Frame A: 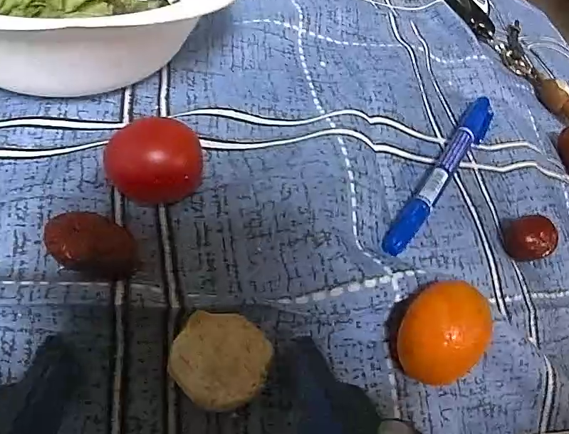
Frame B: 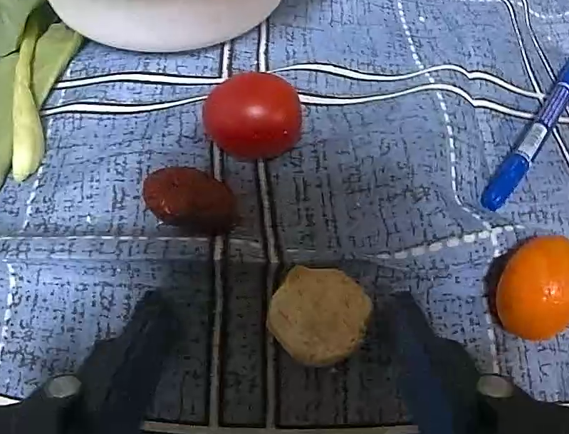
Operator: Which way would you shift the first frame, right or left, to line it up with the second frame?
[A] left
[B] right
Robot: B
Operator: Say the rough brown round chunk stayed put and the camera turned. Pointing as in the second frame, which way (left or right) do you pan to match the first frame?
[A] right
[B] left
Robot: A
